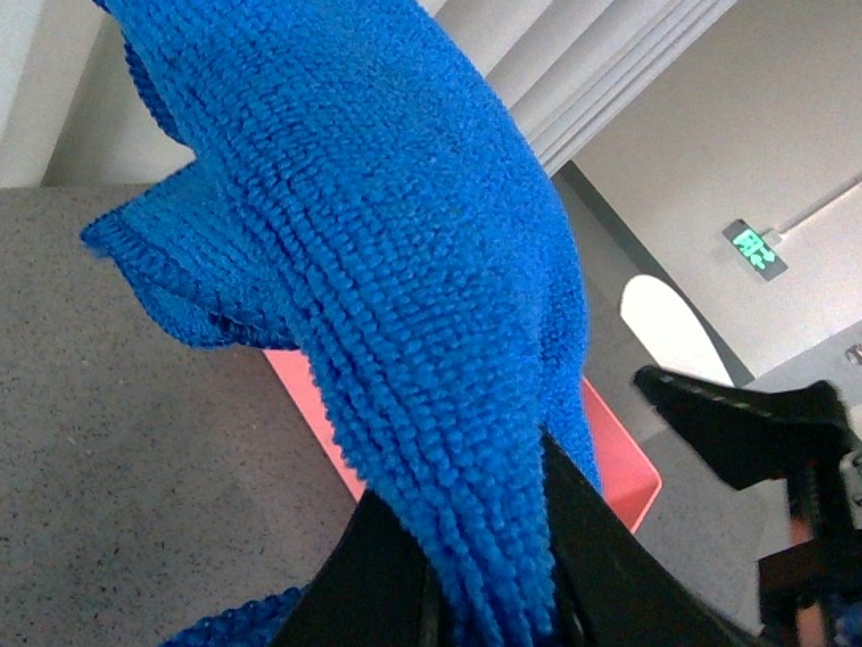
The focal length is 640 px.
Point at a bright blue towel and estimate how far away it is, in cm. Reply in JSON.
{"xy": [364, 218], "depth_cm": 8.2}
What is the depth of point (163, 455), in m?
0.427
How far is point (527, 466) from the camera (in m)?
0.069
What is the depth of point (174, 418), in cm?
45.0
